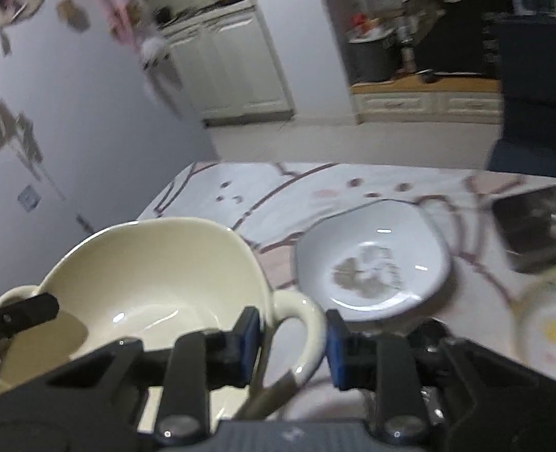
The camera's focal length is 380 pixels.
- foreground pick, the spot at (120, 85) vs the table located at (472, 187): The table located at (472, 187).
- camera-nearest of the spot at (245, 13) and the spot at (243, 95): The spot at (245, 13).
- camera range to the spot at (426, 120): 7 feet.
